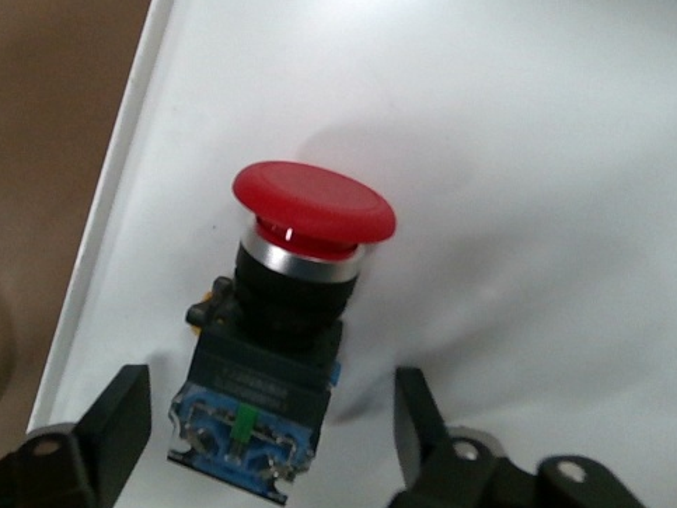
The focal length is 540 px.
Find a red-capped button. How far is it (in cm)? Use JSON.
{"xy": [313, 211], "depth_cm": 12.9}
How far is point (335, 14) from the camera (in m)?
0.152
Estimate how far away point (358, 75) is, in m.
0.154
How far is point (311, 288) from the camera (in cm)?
13.6
